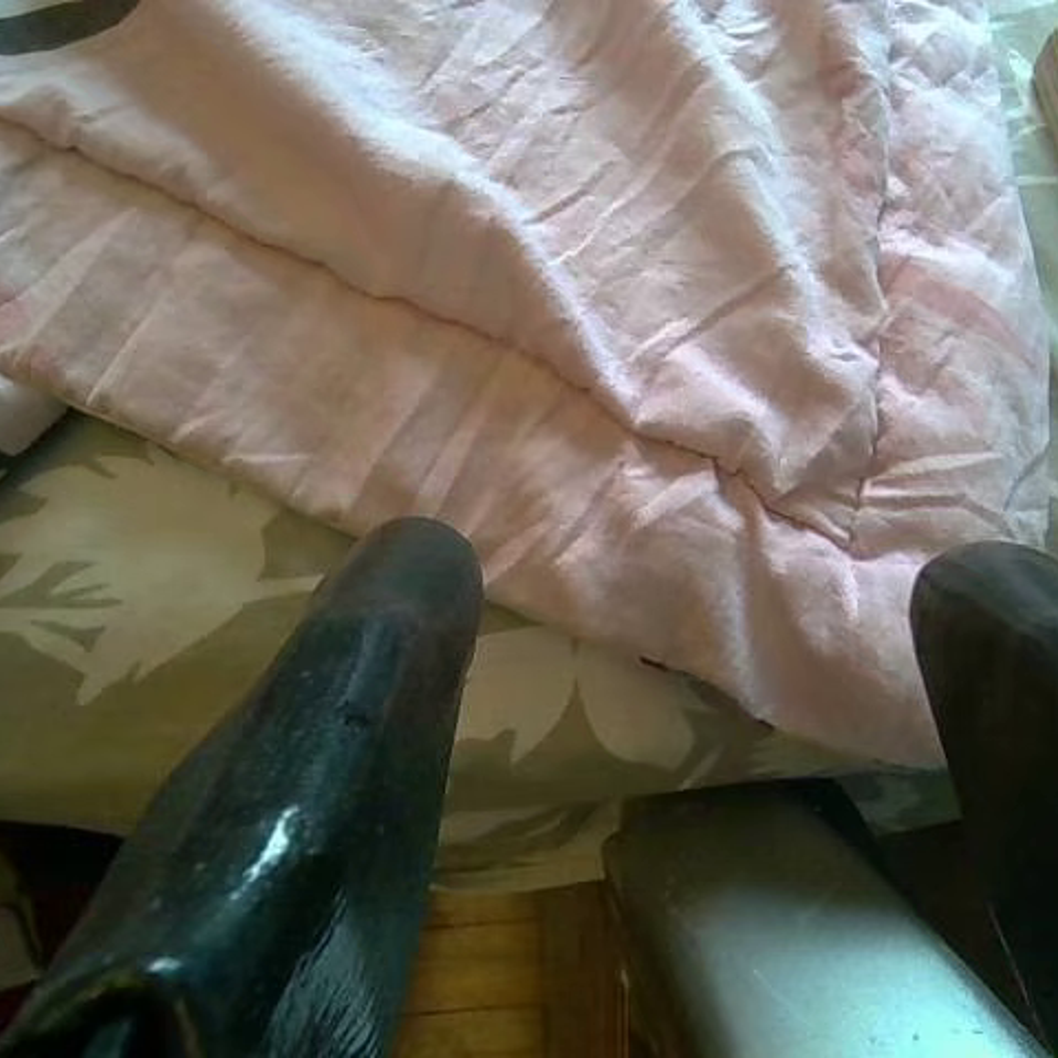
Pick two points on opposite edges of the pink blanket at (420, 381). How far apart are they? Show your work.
Actual size ≈ 23.9 cm
Opposite edges: (29, 381), (1045, 381)
Size in pixels = 1045 − 29 = 1016 px
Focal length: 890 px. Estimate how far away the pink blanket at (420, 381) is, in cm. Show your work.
Depth = focal length × actual size ÷ size in pixels = 890 × 23.9 ÷ 1016 = 20.9 cm
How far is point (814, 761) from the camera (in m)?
0.243
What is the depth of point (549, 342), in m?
0.204
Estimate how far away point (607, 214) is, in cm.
21.7
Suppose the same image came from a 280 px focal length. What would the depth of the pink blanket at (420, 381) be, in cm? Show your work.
Depth = focal length × actual size ÷ size in pixels = 280 × 23.9 ÷ 1016 = 6.6 cm
